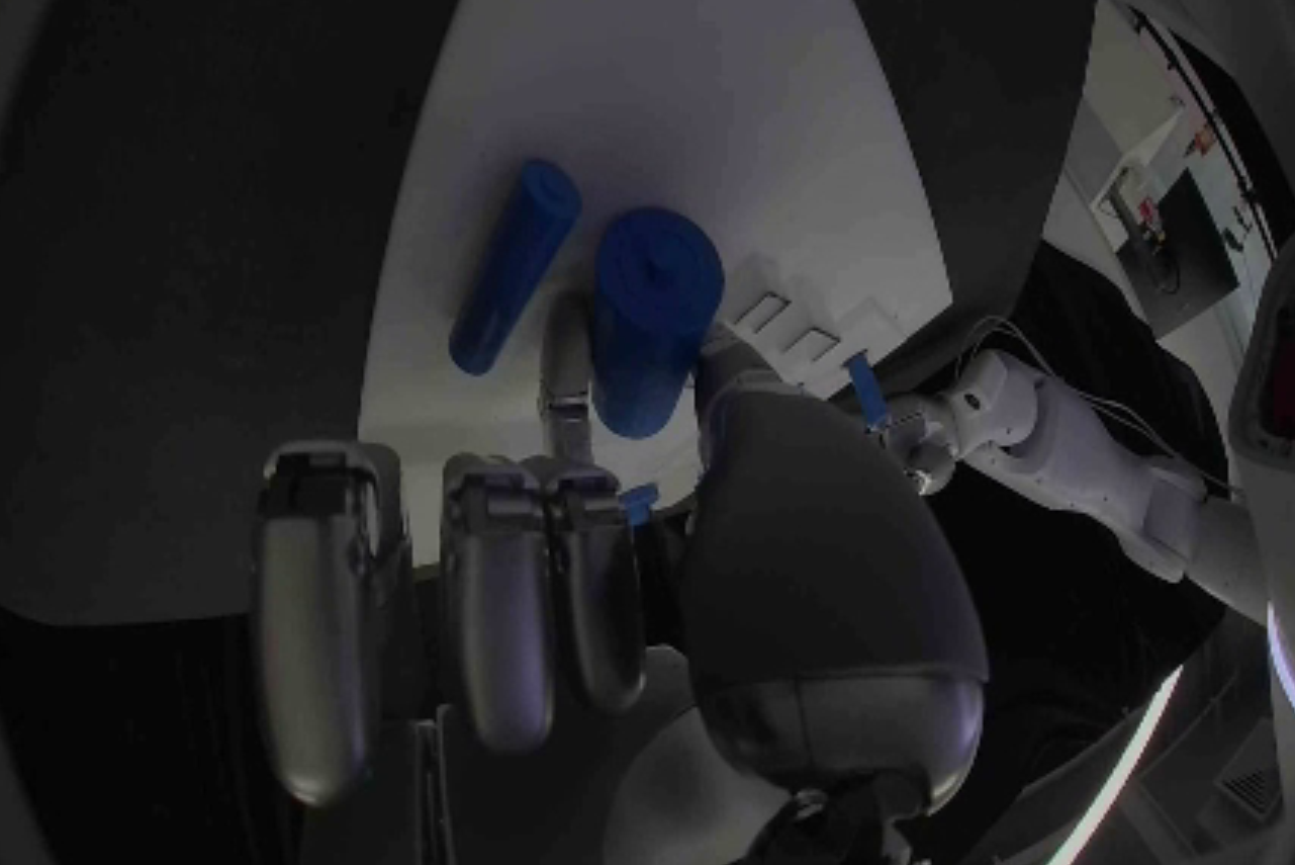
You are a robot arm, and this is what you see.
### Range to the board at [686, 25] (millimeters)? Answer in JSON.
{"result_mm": 64}

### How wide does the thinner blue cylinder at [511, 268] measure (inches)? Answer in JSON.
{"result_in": 0.5}

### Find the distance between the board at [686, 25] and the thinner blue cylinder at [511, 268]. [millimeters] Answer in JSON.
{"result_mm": 53}

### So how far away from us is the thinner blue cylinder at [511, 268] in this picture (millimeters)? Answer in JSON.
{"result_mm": 82}

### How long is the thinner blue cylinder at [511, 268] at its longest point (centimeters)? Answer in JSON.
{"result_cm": 5.0}

